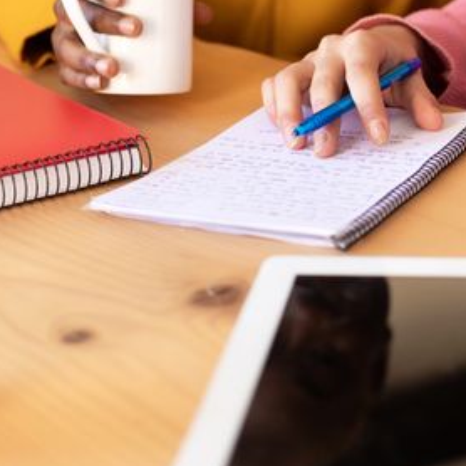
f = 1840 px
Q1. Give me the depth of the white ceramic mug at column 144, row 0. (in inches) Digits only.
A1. 46.9

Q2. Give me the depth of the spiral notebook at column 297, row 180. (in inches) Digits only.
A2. 41.6

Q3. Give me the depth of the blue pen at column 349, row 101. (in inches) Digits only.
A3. 43.9

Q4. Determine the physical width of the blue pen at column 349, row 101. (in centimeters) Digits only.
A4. 0.9

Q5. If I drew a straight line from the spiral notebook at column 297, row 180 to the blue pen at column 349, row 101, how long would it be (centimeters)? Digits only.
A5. 8.0

